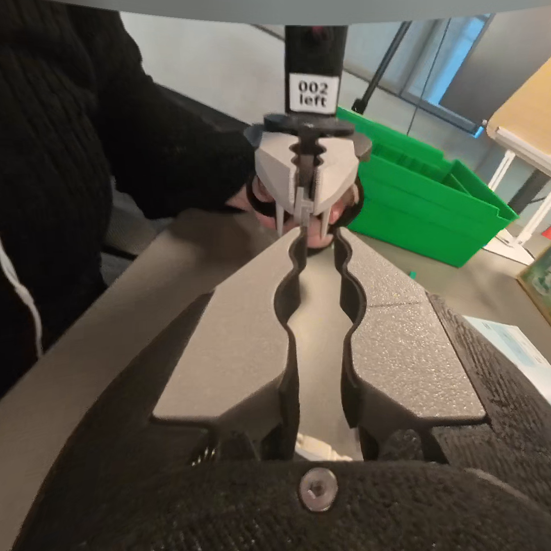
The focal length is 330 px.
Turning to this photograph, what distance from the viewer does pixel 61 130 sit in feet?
0.702

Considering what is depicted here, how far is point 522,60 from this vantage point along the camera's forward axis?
112.6cm

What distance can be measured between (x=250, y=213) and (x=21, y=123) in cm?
21.6

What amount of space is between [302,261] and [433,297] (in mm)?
51

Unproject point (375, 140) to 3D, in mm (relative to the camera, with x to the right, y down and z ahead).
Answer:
(175, -230, 531)

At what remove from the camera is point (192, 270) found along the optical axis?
0.281 meters

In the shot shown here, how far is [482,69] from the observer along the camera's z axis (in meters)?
1.182

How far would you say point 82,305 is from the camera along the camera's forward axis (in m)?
0.255

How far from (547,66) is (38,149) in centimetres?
83.6

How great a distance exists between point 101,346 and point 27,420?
0.153 feet

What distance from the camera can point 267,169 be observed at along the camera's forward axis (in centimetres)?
18.3

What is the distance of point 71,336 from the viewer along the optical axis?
21.2 cm

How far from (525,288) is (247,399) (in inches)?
21.88

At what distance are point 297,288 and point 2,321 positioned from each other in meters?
0.164

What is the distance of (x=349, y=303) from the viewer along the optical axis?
0.350ft

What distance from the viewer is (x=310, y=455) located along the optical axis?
194 millimetres

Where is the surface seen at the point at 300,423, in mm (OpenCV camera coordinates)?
(18, 91, 209)

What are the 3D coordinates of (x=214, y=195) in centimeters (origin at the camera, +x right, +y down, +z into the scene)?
(-5.8, -8.3, 34.7)
